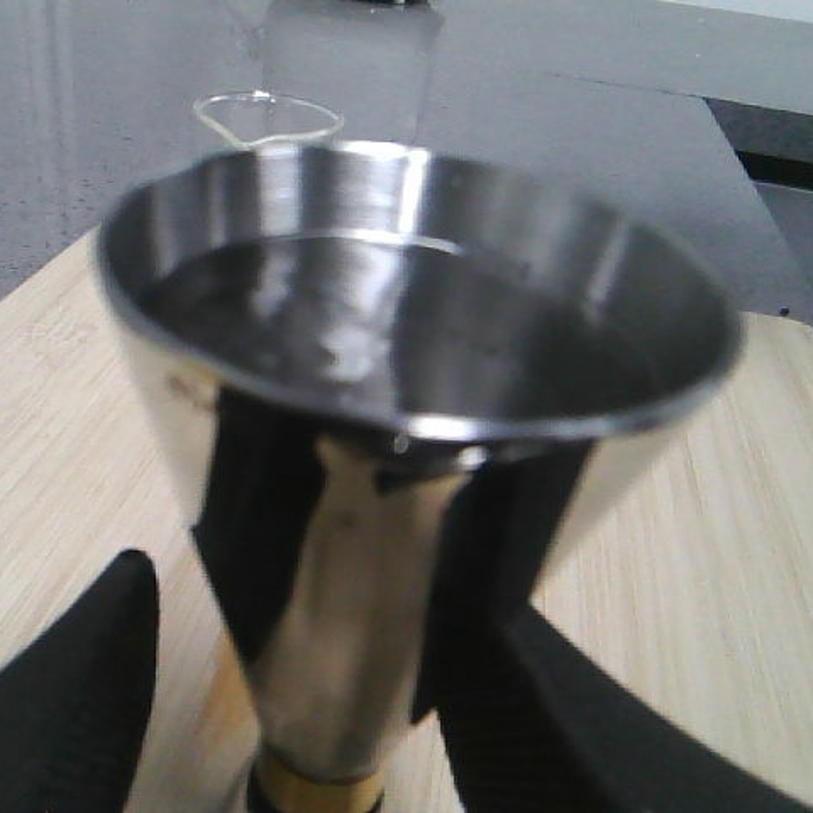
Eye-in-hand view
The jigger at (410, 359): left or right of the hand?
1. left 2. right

2.

